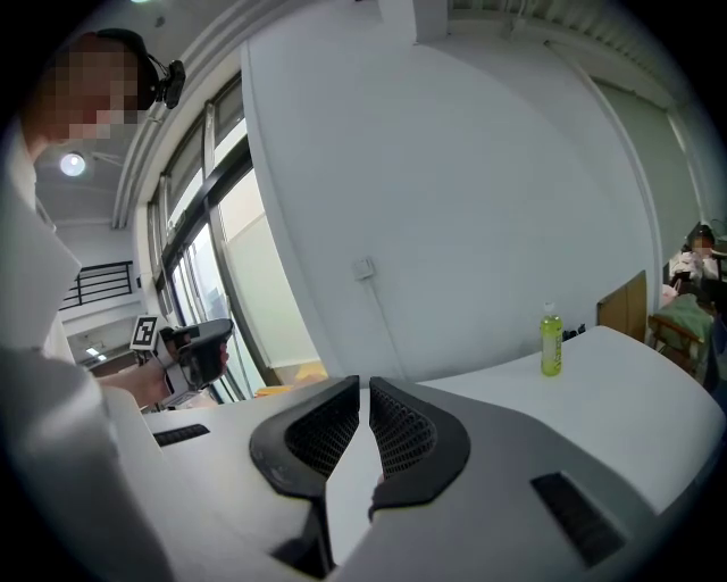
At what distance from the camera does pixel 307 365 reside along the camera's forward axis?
4.217 ft

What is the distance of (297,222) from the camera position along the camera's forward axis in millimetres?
739

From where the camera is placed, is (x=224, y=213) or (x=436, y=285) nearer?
(x=436, y=285)

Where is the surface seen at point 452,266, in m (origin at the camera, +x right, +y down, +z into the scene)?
(0.336, -0.102, 0.619)

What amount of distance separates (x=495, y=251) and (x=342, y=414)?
744 millimetres

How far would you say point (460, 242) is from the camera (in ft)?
1.96

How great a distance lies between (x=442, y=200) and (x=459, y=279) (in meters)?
0.31

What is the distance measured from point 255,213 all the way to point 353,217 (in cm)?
106.3

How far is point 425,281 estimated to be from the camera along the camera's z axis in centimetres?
65.3

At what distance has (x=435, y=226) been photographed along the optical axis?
2.002 ft

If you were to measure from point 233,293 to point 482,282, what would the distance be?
5.928ft

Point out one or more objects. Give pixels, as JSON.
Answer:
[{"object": "green bottle", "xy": [551, 342]}]

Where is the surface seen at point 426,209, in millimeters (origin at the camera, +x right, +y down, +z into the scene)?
(236, -322, 607)

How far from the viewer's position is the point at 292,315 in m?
1.22

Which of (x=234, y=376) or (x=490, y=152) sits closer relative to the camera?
(x=490, y=152)

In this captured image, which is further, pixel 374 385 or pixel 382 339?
pixel 382 339

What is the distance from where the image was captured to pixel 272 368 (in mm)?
1419

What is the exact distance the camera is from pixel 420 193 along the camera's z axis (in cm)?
60.1
